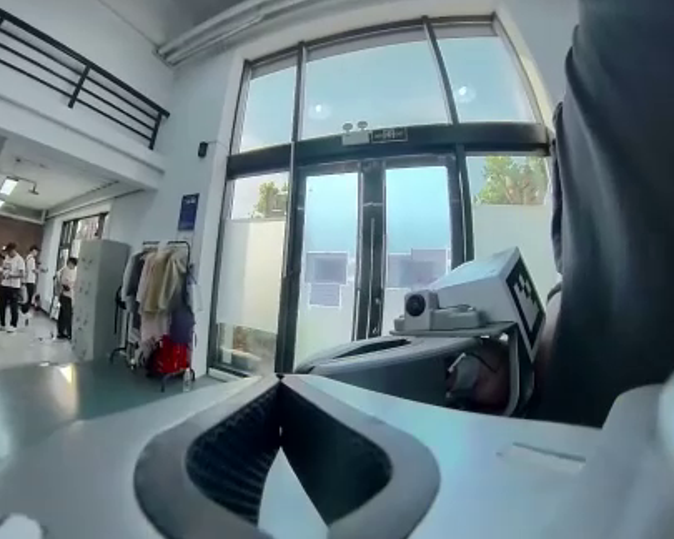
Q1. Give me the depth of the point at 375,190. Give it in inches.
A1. 93 in.

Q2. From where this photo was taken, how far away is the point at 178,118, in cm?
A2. 277 cm.

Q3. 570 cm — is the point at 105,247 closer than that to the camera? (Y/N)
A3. Y.

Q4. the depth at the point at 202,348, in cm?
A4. 252 cm.

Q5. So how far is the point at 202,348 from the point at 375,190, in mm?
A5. 2530 mm.

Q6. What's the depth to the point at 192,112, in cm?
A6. 272 cm.

